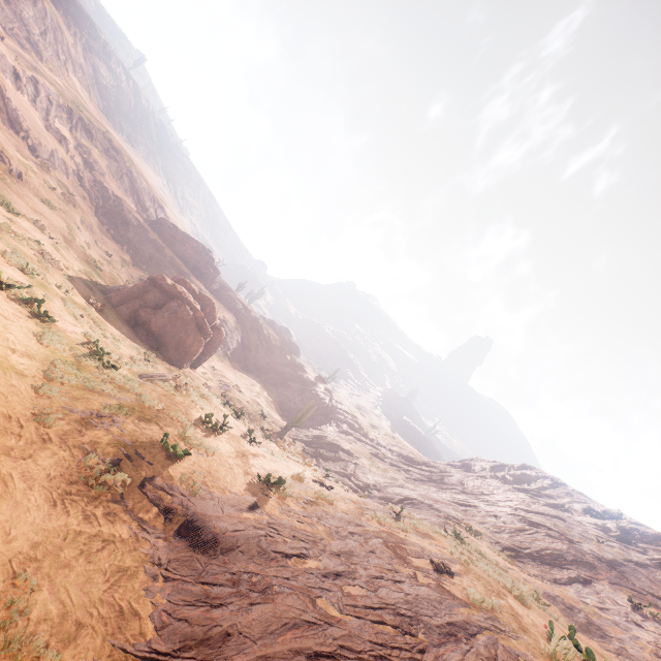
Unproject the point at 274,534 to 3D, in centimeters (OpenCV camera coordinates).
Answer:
(-122, 443, 718)

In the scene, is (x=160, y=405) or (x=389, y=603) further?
(x=160, y=405)

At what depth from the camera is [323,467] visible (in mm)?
32906

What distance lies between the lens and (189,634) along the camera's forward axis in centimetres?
466

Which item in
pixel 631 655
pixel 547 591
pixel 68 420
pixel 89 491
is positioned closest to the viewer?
pixel 89 491

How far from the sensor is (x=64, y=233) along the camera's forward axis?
25719 millimetres

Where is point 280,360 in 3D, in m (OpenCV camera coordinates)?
(-8.74, 5.32, 57.69)

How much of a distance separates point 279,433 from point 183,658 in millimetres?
29256

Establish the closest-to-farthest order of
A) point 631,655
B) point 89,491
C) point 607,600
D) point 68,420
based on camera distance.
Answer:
1. point 89,491
2. point 68,420
3. point 631,655
4. point 607,600

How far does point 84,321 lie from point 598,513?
49.3 metres

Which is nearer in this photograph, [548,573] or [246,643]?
[246,643]

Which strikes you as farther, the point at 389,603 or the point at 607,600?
the point at 607,600

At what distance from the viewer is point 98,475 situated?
6363mm

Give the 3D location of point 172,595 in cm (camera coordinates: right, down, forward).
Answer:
(-249, 418, 521)

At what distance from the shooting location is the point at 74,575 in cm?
462

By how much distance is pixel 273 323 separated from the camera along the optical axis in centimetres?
6519

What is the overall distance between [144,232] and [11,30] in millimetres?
30418

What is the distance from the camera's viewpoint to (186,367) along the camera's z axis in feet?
87.4

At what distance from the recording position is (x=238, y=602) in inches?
209

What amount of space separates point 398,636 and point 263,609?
2.17 metres

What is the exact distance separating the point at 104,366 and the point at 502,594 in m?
13.2

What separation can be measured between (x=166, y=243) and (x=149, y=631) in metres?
53.3

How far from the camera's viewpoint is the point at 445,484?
130 ft
